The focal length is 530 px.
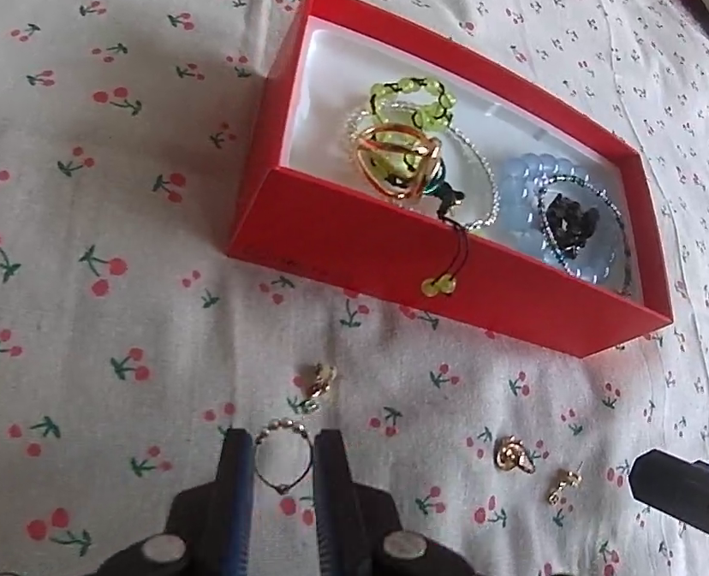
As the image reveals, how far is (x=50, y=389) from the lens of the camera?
130 mm

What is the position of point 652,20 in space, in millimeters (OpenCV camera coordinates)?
(321, -279, 437)

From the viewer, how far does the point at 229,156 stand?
0.190 meters

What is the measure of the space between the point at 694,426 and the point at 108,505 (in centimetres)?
30.7

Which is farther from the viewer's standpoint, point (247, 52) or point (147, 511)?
point (247, 52)

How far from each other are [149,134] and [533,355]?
18.0 cm

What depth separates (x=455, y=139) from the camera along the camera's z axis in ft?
0.662

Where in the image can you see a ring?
(283,458)

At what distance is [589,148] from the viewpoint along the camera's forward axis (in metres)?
0.234

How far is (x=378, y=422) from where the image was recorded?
17.9 centimetres

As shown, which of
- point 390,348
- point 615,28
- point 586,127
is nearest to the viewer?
point 390,348

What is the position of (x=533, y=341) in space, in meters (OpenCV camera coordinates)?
(0.080, 0.023, 0.223)

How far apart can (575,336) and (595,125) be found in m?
0.098

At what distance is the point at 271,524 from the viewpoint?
14.7 cm

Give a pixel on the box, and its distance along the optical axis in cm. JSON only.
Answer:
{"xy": [439, 281], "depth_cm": 16.7}

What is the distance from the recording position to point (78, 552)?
118 mm

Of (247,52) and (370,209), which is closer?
(370,209)

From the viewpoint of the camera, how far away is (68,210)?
14.9cm

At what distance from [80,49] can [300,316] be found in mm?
139
